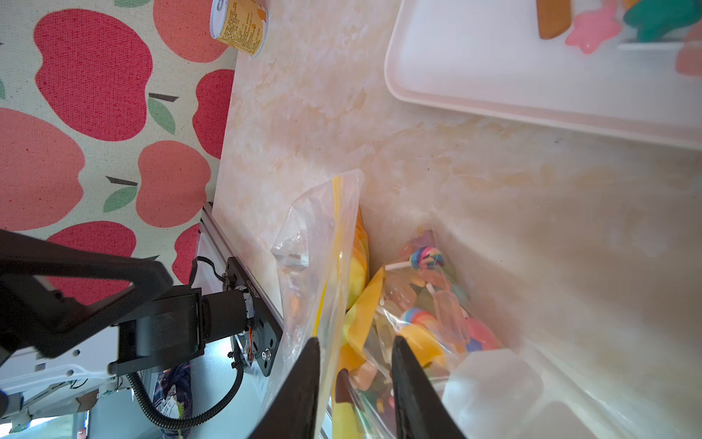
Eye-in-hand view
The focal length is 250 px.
The range from the camera to the surface at column 472, row 168 is 172 mm.
The surface at column 533, row 247 sits 146 mm from the camera.
The z-distance from the camera to the surface at column 255, row 277 is 394 mm.
The straight-line distance between the surface at column 607, row 419 and the surface at column 99, row 326 is 249 mm.
distance from the surface at column 627, row 413 to the surface at column 593, row 100 is roughly 147 mm
The range from the camera to the surface at column 593, row 100 is 130 mm.
From the viewpoint of this photo, the surface at column 607, row 419 is 123 mm away.
